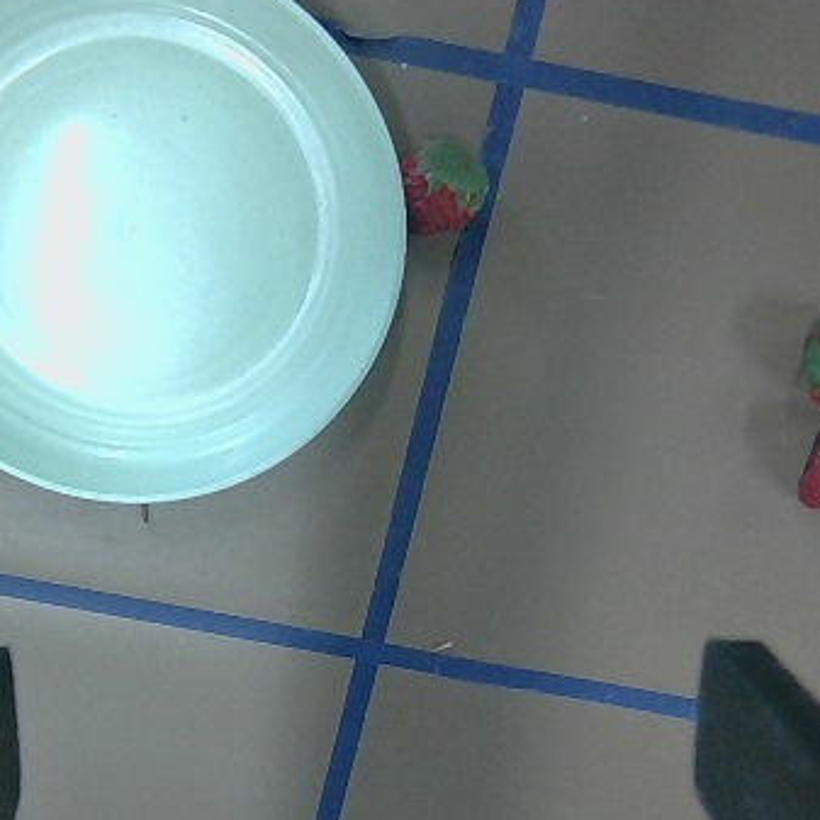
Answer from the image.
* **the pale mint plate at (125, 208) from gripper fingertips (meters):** 0.280
